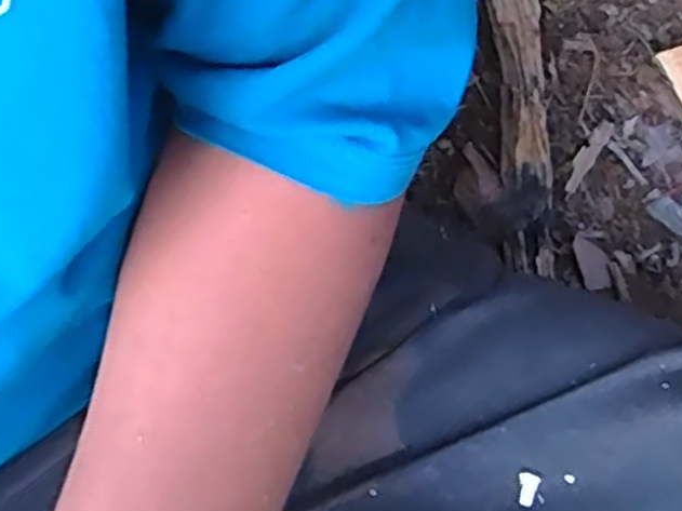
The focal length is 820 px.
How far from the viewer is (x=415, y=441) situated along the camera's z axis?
0.36 meters

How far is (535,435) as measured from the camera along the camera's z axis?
1.171ft

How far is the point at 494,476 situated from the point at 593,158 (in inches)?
13.81

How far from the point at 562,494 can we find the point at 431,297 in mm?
103

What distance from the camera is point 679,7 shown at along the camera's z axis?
0.69 meters

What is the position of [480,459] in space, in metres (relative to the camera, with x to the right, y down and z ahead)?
(0.060, 0.086, 0.356)

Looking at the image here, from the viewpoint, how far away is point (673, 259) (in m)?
0.64

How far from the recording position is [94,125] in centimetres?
19.6

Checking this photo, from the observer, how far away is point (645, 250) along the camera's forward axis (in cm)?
64.6

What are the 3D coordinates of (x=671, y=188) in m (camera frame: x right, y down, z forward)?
(0.278, -0.055, 0.658)

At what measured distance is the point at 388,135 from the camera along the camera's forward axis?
254mm

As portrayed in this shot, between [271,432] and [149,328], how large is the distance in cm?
4.7

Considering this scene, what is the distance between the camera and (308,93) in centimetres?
24.1

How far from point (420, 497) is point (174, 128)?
7.31 inches

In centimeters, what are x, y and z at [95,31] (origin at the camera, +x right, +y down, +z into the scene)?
(-5.1, -4.8, 18.0)

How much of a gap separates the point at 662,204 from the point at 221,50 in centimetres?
51.5

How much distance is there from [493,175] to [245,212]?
41.0cm

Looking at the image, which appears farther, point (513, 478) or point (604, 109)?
point (604, 109)

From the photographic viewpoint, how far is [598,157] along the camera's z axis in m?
0.65
